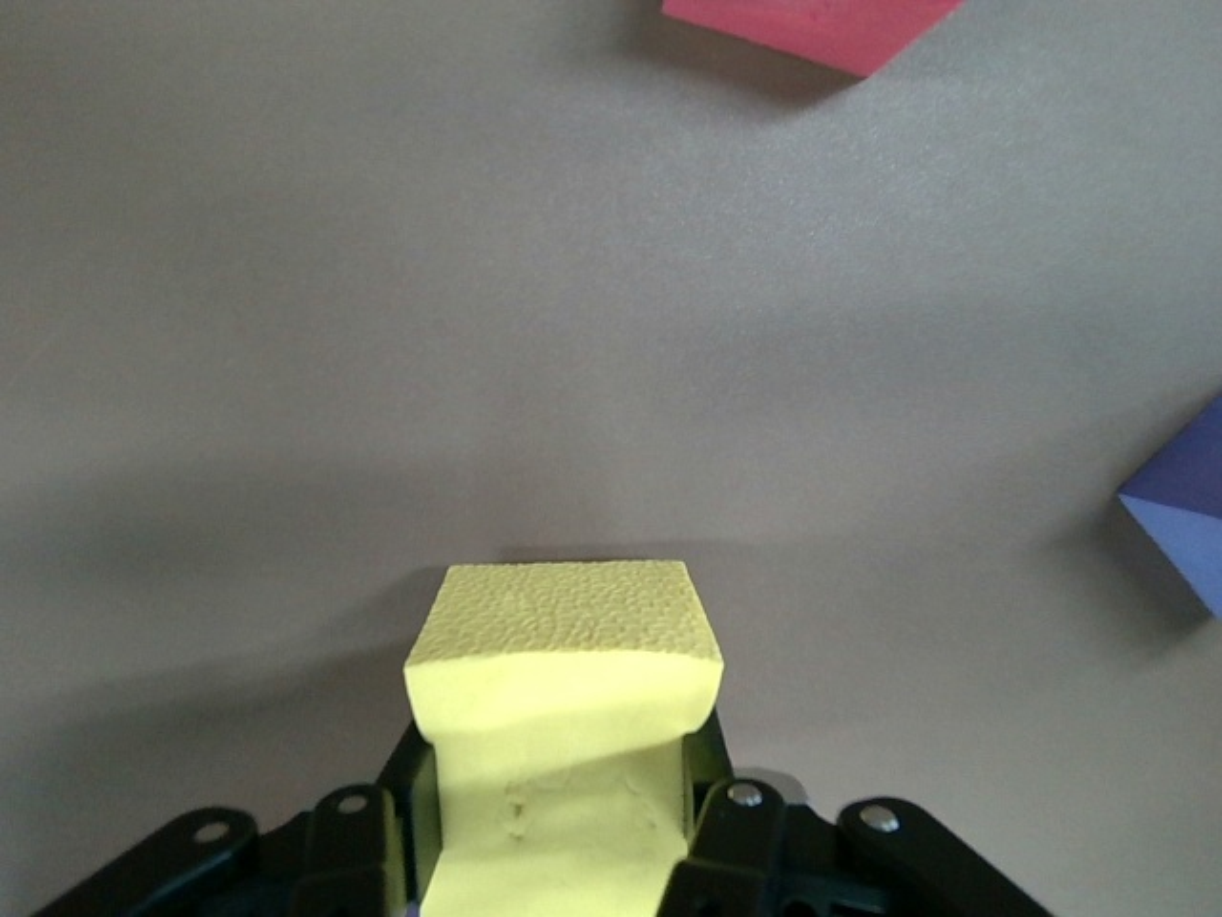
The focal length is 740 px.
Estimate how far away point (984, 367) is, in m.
0.217
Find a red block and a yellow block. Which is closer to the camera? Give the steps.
Red block: pixel (854, 37), depth ≈ 18.0 cm
Yellow block: pixel (562, 679), depth ≈ 13.1 cm
Depths: 13.1 < 18.0
Closer: yellow block
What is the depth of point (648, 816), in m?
0.136
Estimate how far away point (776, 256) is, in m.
0.205
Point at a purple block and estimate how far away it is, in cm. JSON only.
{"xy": [1173, 495], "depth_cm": 21.1}
